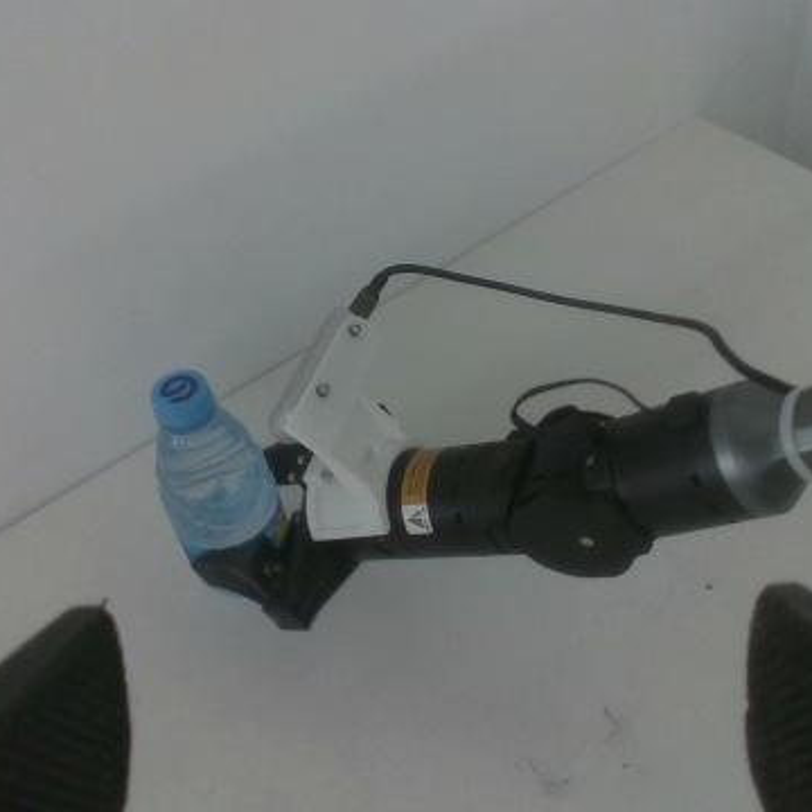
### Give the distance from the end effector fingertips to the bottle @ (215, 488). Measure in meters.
0.444 m

